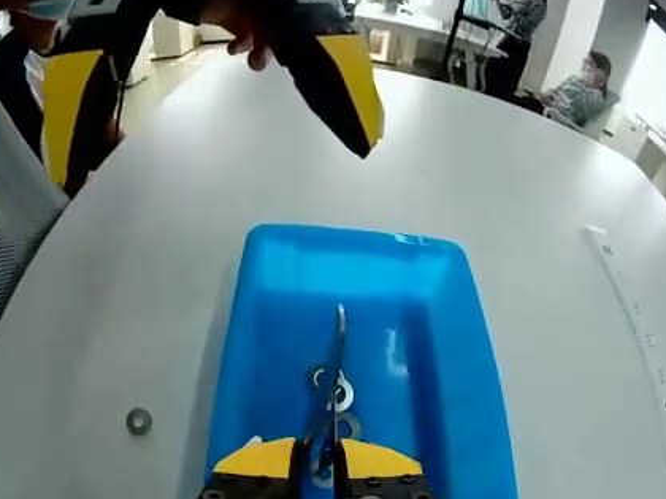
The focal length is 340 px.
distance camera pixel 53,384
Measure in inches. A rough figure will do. 6 in from the camera.
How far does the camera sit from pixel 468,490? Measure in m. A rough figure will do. About 0.12 m from the camera.
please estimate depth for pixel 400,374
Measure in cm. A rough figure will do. I'd estimate 18 cm.
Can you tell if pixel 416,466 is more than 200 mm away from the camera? No.
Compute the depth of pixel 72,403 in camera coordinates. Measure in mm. Its depth is about 137 mm.
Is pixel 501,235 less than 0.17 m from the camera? No.
